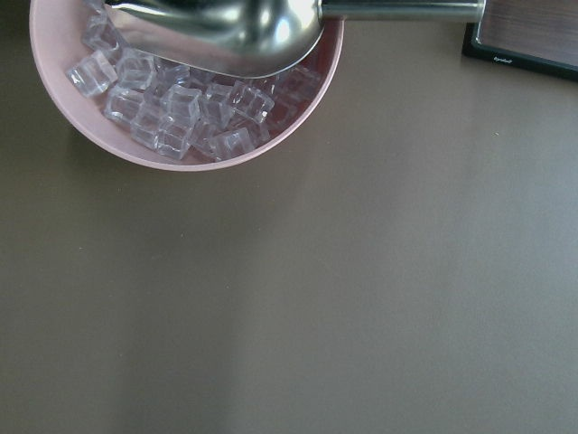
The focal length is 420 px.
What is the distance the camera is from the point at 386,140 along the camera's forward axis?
0.36 meters

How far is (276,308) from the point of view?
34.3 cm

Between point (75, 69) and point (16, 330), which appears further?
point (16, 330)

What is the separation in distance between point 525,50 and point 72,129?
39.2 cm

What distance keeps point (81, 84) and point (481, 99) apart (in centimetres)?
31.9

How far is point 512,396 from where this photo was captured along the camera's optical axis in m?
0.34

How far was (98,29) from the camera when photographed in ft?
0.98

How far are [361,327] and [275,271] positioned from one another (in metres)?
0.09

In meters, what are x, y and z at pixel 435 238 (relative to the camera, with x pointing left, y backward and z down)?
(-0.122, -0.351, 0.019)

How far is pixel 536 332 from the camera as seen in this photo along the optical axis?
1.139 ft

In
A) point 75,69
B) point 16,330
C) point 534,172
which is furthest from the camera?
point 534,172

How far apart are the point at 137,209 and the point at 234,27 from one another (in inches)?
6.68

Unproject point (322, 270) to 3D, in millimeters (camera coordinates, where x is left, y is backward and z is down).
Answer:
(-27, -346, 46)

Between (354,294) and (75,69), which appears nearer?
(75,69)

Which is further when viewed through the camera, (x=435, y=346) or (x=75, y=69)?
(x=435, y=346)

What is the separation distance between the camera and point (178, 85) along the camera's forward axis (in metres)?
0.30

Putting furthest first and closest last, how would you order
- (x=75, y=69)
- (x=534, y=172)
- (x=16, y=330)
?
1. (x=534, y=172)
2. (x=16, y=330)
3. (x=75, y=69)

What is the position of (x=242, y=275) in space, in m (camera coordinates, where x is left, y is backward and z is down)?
(0.039, -0.344, 0.049)

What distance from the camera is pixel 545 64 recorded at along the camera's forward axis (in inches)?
14.11

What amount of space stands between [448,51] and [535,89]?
0.08 meters

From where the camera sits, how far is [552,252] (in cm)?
35.3

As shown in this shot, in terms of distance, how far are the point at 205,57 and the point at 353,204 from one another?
16.4 centimetres

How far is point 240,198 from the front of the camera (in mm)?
349
